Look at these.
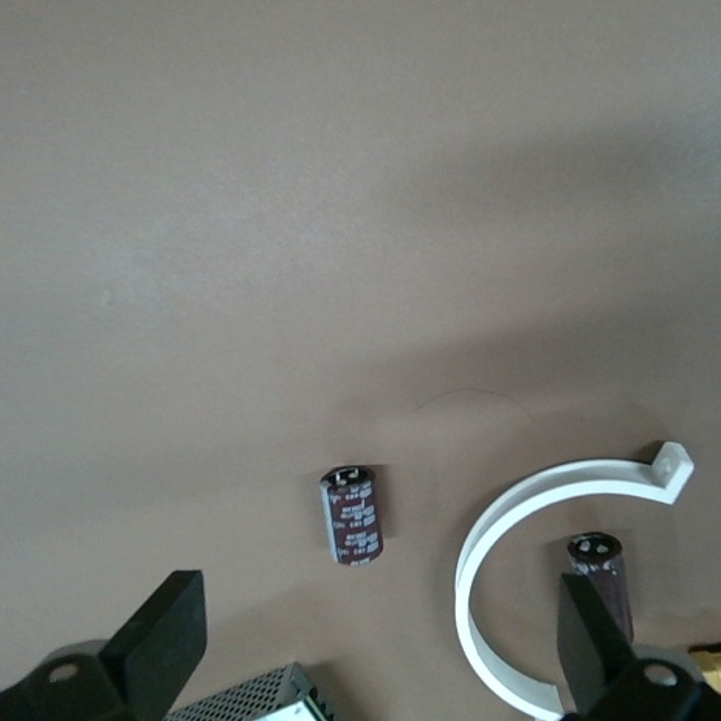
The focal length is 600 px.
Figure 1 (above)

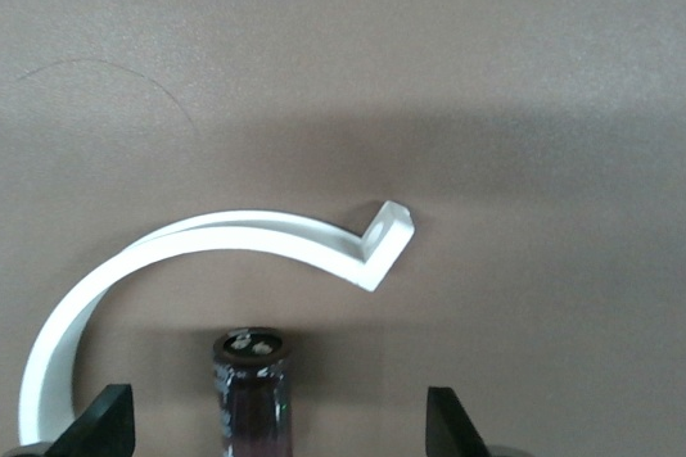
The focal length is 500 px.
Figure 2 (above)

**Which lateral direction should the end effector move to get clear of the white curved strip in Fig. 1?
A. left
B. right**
A.

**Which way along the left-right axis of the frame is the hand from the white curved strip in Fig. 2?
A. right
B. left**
A.

